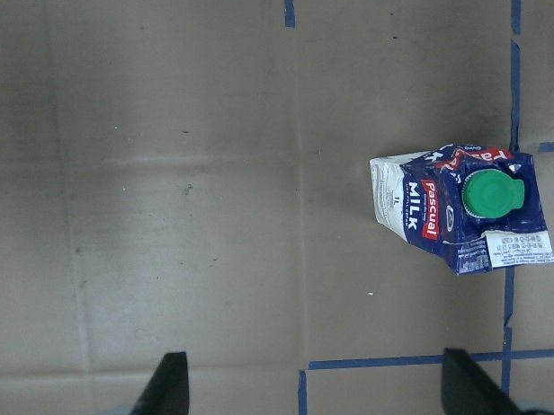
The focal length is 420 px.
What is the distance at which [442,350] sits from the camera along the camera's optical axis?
47.9cm

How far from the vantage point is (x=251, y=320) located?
1.552ft

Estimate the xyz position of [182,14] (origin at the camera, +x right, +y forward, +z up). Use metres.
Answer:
(-0.098, 0.434, 0.199)

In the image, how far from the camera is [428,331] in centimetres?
47.6

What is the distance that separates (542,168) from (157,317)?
1.503ft

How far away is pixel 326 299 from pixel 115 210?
0.831 ft

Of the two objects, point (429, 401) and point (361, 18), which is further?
point (429, 401)

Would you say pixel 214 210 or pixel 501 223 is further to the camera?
pixel 214 210

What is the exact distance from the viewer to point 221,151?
0.450m

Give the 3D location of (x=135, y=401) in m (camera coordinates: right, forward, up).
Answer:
(-0.164, 0.484, -0.225)

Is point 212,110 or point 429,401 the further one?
point 429,401

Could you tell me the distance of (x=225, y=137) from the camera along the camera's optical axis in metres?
0.449

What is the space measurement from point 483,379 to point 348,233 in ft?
1.125

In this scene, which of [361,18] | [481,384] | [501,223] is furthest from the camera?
[361,18]

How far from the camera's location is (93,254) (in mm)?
463

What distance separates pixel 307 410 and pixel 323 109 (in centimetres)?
34.4

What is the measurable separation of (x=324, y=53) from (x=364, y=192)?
0.154 metres

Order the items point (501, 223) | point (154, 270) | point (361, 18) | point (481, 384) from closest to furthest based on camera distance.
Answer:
point (481, 384) → point (501, 223) → point (361, 18) → point (154, 270)

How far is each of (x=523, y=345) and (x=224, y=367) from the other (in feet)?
1.141

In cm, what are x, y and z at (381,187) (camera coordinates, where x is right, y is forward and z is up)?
(10.1, 40.4, 2.0)

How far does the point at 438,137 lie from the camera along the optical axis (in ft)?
1.478

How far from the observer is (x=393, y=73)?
44.2 cm

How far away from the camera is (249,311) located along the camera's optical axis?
1.547ft
